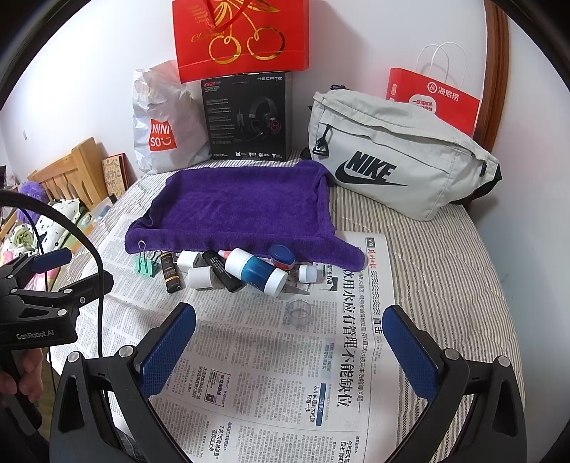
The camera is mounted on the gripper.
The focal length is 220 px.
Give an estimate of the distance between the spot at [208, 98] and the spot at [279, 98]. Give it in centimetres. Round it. Estimated: 18 centimetres.
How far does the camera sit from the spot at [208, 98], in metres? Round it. I'd estimate 0.43 metres.
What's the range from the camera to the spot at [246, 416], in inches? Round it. I'd estimate 7 inches.
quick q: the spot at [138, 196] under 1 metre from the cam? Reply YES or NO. YES
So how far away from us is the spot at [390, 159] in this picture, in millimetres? I'd say 345 millimetres.
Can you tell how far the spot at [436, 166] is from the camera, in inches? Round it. That's 12 inches.
